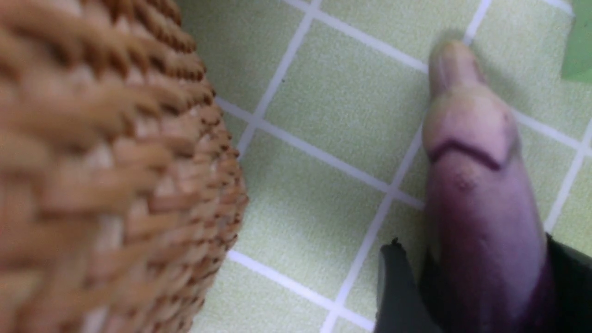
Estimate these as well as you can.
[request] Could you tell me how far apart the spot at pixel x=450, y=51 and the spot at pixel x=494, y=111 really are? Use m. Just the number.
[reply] 0.025
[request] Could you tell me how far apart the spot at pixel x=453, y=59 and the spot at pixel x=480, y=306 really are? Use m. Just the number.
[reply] 0.065
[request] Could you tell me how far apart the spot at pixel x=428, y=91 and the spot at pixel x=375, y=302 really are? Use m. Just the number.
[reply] 0.067
